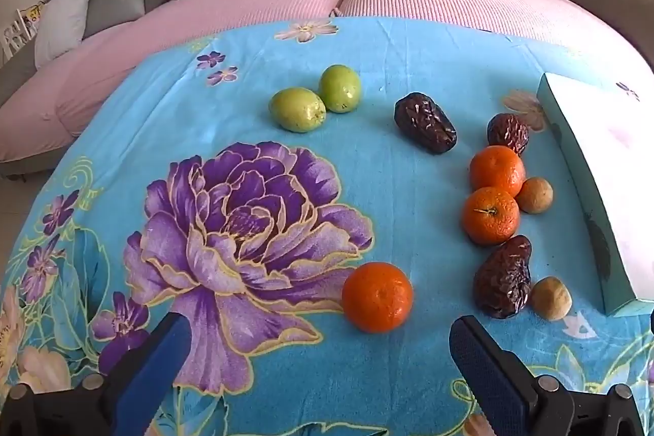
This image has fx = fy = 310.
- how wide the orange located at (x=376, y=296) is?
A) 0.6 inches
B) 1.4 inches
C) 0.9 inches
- B
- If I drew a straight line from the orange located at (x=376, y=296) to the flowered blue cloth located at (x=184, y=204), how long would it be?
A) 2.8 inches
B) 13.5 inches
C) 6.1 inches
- C
